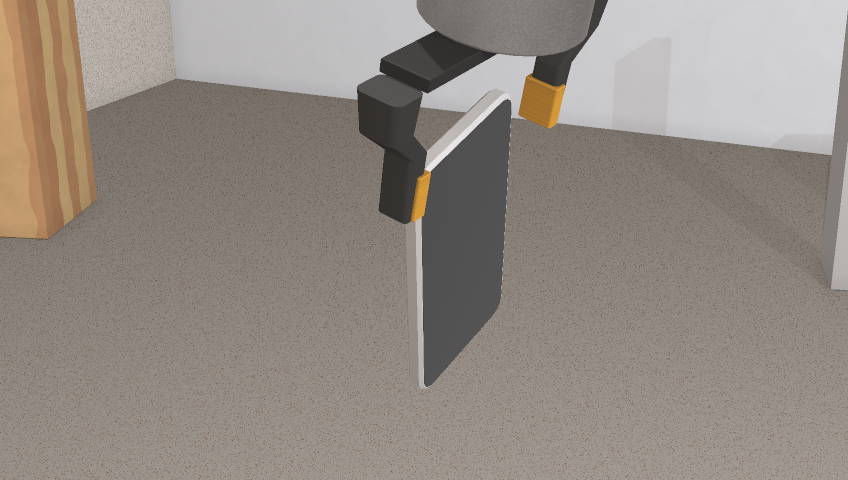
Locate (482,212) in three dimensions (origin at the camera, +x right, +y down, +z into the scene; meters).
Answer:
(0.025, -0.012, 0.539)

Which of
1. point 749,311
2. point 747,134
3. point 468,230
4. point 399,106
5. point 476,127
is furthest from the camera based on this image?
point 747,134

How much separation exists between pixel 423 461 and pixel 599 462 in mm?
257

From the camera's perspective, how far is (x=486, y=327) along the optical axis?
2.240 metres

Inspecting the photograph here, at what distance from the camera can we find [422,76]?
0.432 m

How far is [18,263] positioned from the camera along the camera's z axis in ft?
8.388

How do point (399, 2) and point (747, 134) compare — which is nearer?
point (747, 134)

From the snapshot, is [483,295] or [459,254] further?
[483,295]

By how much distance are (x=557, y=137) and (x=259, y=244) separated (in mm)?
1047

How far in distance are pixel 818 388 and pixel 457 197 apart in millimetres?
1645

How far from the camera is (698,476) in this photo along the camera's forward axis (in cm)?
176.8

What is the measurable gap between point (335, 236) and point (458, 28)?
2.235 meters

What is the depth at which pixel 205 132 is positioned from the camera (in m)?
3.441

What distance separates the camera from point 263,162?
3177 millimetres

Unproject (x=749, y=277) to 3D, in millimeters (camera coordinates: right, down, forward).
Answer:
(641, 74, 2438)

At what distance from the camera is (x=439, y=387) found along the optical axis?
2029 mm

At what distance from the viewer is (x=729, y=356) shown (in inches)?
83.43

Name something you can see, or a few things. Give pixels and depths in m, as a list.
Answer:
- phone [458, 238]: 0.529 m
